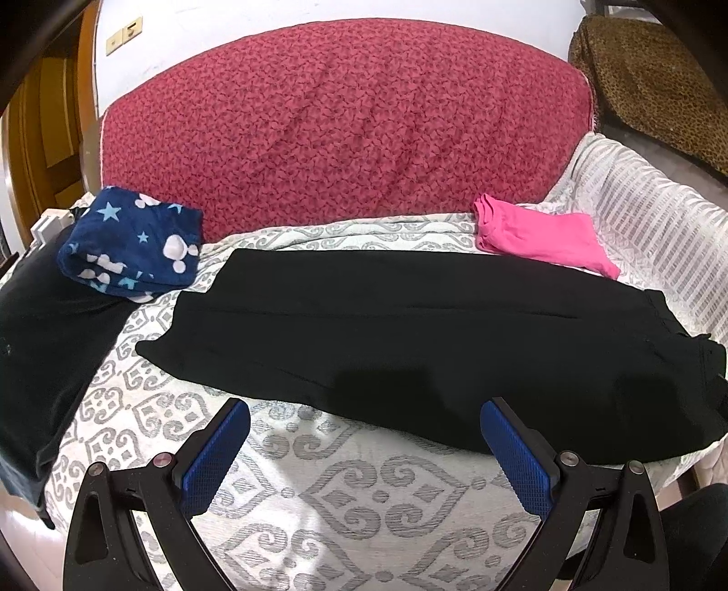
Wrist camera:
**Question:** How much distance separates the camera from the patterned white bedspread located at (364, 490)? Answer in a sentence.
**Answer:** The distance between the lens and the patterned white bedspread located at (364, 490) is 0.179 meters.

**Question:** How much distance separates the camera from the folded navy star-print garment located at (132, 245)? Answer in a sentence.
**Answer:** The distance between the lens and the folded navy star-print garment located at (132, 245) is 0.364 meters.

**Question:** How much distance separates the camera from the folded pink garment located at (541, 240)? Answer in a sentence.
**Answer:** The distance between the lens and the folded pink garment located at (541, 240) is 0.442 meters.

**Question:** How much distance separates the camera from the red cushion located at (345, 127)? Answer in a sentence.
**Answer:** The distance between the lens and the red cushion located at (345, 127) is 0.427 meters.

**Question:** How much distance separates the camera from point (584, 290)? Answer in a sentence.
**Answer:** The distance between the lens and point (584, 290) is 0.326 meters.

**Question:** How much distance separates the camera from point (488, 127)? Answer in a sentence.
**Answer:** The distance between the lens and point (488, 127) is 0.431 meters.

